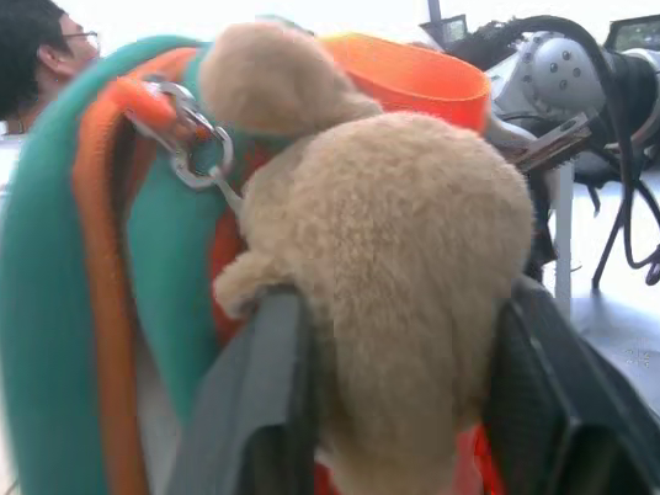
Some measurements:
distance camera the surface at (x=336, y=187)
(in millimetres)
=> 78 millimetres
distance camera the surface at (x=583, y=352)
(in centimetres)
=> 6 centimetres
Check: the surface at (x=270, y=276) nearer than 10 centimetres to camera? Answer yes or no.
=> yes
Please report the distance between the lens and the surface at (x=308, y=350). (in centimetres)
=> 7 centimetres
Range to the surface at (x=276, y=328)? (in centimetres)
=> 7 centimetres
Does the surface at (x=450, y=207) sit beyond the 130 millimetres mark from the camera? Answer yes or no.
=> no
